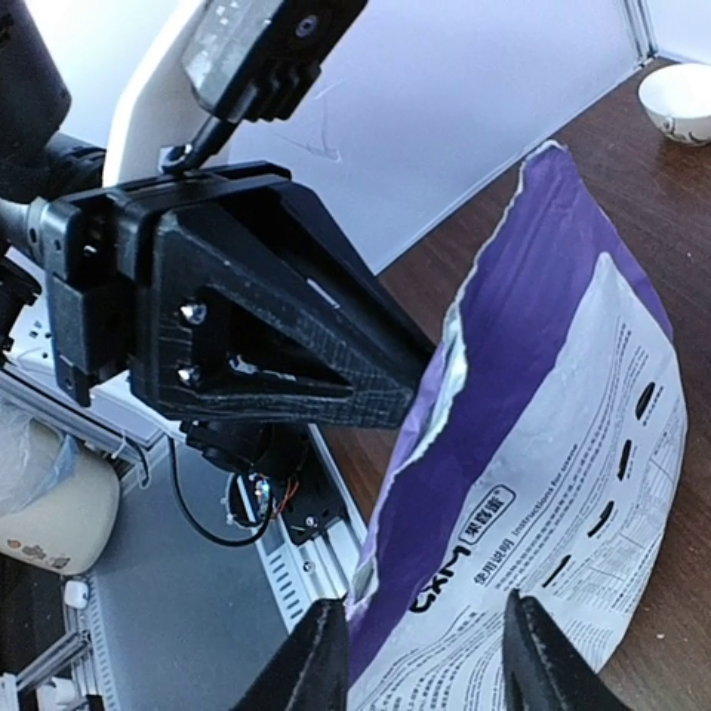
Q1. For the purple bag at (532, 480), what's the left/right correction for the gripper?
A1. The left-right offset of the purple bag at (532, 480) with respect to the end effector is 3.8 centimetres to the right.

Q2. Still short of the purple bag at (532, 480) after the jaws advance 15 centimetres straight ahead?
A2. Nope

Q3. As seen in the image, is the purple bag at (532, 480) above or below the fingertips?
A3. In the image, the purple bag at (532, 480) is above the fingertips.

